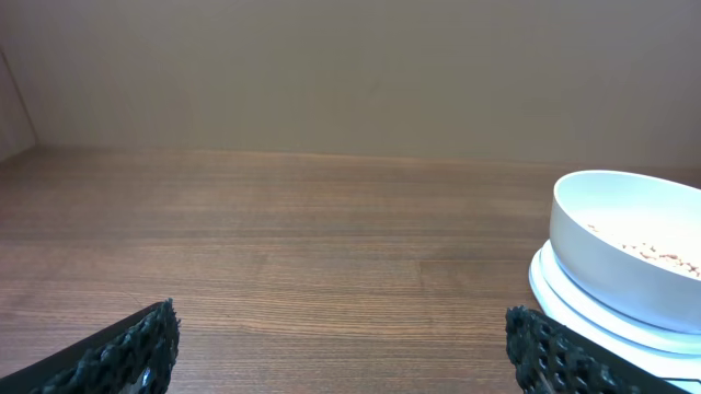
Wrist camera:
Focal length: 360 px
The alignment correction needed for the scale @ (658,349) in the tool frame is 8.9 inches right and 5.6 inches down.
The bowl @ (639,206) is positioned to the gripper's right.
Depth-wise, along the approach, the scale lies in front of the fingers by 4.4 inches.
